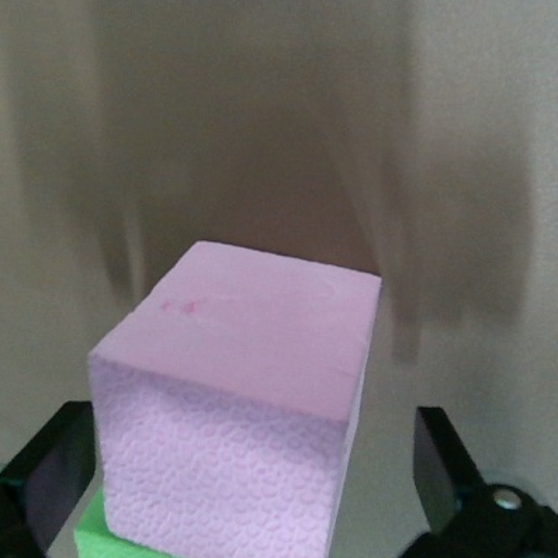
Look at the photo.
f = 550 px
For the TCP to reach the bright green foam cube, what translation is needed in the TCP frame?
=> Left: 41 mm, down: 21 mm, back: 19 mm.
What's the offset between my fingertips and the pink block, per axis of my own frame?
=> Left: 3 mm, up: 34 mm, back: 44 mm.
